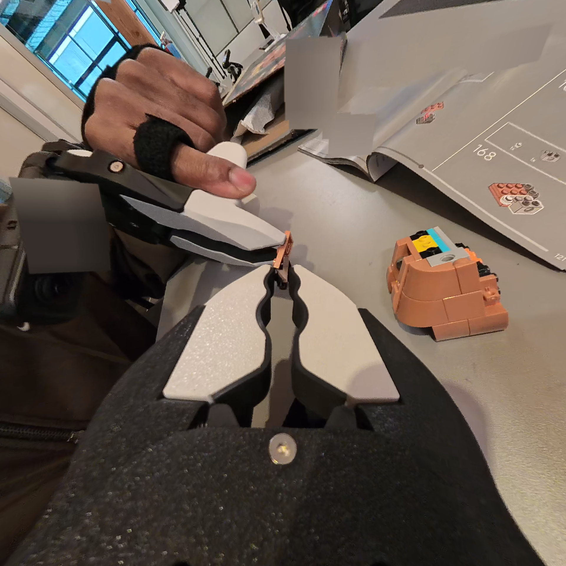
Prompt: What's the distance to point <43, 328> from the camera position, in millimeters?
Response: 247 millimeters.

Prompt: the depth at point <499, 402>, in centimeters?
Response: 11.3 centimeters.

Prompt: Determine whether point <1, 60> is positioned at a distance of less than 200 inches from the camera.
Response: Yes.

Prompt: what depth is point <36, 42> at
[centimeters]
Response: 336.1 centimeters.

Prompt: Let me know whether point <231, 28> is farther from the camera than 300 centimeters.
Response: Yes.

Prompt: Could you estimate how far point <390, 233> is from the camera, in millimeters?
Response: 198 millimeters.

